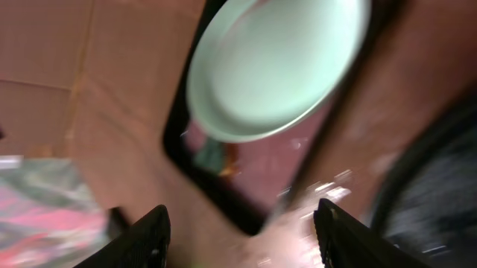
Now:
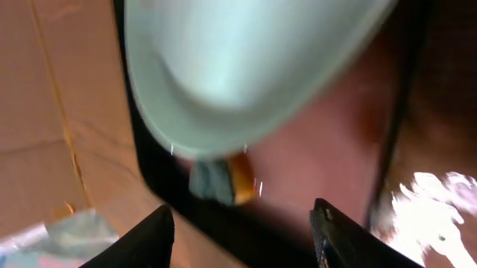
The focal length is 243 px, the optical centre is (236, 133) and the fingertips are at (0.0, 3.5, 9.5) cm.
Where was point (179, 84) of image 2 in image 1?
[216, 99]
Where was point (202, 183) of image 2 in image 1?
[204, 157]
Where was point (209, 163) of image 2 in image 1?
[215, 147]
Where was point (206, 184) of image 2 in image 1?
[207, 159]
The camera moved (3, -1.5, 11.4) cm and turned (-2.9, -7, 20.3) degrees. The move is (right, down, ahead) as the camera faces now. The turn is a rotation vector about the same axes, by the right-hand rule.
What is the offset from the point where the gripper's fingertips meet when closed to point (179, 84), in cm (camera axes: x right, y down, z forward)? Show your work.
Match in image 1: (216, 99)
Lens distortion: small
Corrected for the turn = (216, 99) rotated by (2.9, 7, -20.3) degrees = (232, 91)
Shift in x = 232 - 179 = 53 px
Pixels from centre = 232 - 236 = -4 px
Depth = (focal length * move right - pixels from centre * move ahead) / shift = (243 * 3 - (-4) * 11.4) / 53 = (729 - (-45.6)) / 53 = 774.6 / 53 = 14.6 cm
Right of the camera = (x - centre x) * depth / focal length = (179 - 236) * 14.6 / 243 = -3.4 cm
Down from the camera = (y - centre y) * depth / focal length = (84 - 133) * 14.6 / 243 = -2.9 cm
From the fingertips = (right, down, depth) - fingertips = (-3.4, -2.9, 14.6) - (0.0, 3.5, 9.5) = (-3.4, -6.4, 5.1) cm
Between the fingers? no
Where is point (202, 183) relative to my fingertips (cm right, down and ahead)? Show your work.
Match in image 1: (204, 157)
Lens distortion: small
Corrected for the turn = (204, 157) rotated by (2.9, 7, -20.3) degrees = (241, 149)
Shift in x = 241 - 202 = 39 px
Pixels from centre = 241 - 236 = 5 px
Depth = (focal length * move right - pixels from centre * move ahead) / shift = (243 * 3 - 5 * 11.4) / 39 = (729 - 57) / 39 = 672 / 39 = 17.2 cm
Right of the camera = (x - centre x) * depth / focal length = (202 - 236) * 17.2 / 243 = -2.4 cm
Down from the camera = (y - centre y) * depth / focal length = (183 - 133) * 17.2 / 243 = 3.5 cm
From the fingertips = (right, down, depth) - fingertips = (-2.4, 3.5, 17.2) - (0.0, 3.5, 9.5) = (-2.4, 0.0, 7.7) cm
Between the fingers? no
